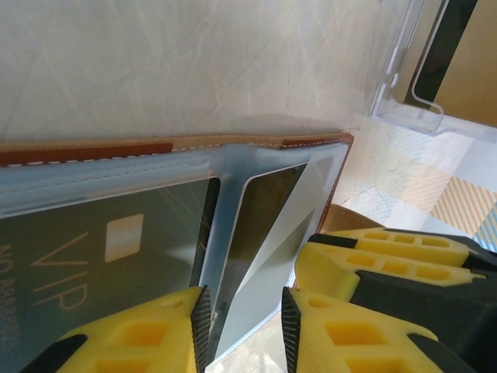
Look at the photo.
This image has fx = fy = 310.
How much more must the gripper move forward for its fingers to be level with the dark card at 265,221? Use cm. about 2.4 centimeters
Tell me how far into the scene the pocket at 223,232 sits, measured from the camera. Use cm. about 9.6 centimeters
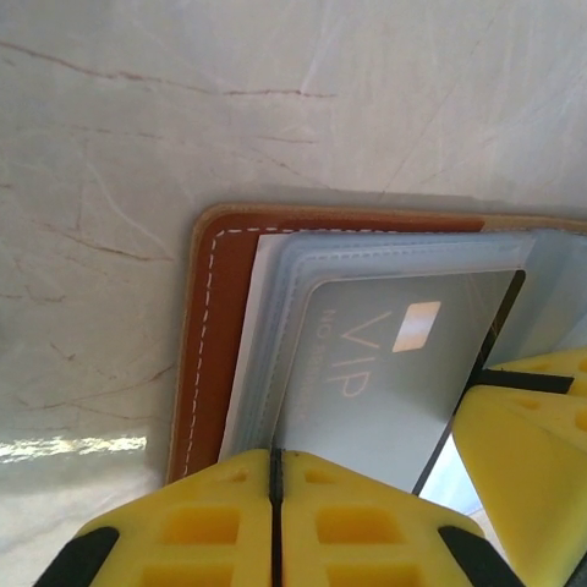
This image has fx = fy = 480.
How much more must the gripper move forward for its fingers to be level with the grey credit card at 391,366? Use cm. about 1.4 centimeters
